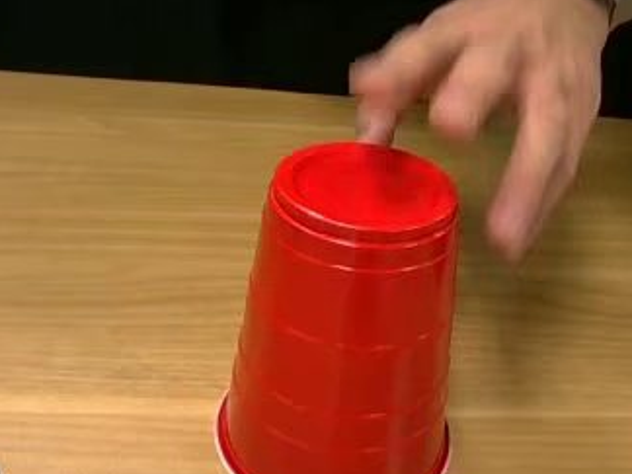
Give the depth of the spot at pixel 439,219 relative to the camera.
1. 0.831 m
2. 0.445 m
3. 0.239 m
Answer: 3. 0.239 m
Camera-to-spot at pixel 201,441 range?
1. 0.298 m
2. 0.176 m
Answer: 1. 0.298 m
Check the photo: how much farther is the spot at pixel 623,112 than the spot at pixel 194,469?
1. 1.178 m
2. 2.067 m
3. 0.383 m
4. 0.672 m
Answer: 3. 0.383 m
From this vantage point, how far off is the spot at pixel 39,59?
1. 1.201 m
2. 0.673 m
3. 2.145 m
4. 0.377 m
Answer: 2. 0.673 m
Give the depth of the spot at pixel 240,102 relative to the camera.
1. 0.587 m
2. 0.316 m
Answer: 1. 0.587 m
